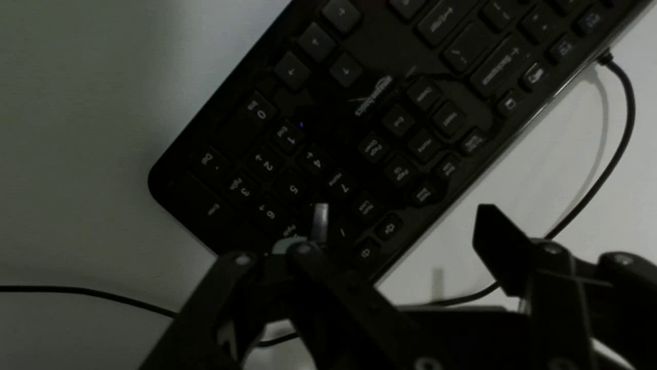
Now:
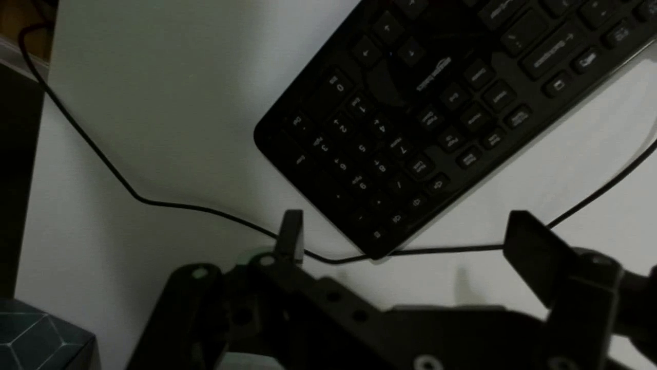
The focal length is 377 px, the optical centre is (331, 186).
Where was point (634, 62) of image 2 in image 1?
[575, 82]
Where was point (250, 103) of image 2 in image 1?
[142, 140]
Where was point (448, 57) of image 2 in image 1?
[389, 76]
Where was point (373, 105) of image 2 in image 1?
[304, 134]
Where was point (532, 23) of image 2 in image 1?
[475, 37]
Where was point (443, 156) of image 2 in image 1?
[393, 193]
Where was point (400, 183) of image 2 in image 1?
[343, 230]
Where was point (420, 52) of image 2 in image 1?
[356, 70]
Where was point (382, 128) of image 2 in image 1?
[317, 163]
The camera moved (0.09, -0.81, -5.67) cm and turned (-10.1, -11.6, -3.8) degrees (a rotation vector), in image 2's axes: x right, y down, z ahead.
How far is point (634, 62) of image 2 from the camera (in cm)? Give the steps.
Match in image 1: (575, 82)
Lens distortion: small
Without the rotation = (575, 82) rotated by (10.1, 11.6, 3.8) degrees = (738, 2)
Shift in x = 738 - 634 = 104 px
Pixels from centre = 738 - 331 = 407 px
Depth = (focal length × move right - pixels from centre × move ahead) / shift = (377 × 0.09 - 407 × (-5.67)) / 104 = (33.93 - (-2307.69)) / 104 = 2341.62 / 104 = 22.5 cm
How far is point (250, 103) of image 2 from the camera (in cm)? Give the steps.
Match in image 1: (142, 140)
Lens distortion: small
Without the rotation = (142, 140) rotated by (10.1, 11.6, 3.8) degrees = (230, 67)
Shift in y = 67 - 103 = -36 px
Pixels from centre = 67 - 186 = -119 px
Depth = (focal length × move down - pixels from centre × move ahead) / shift = (377 × (-0.81) - (-119) × (-5.67)) / (-36) = (-305.37 - 674.73) / (-36) = -980.1 / (-36) = 27.2 cm
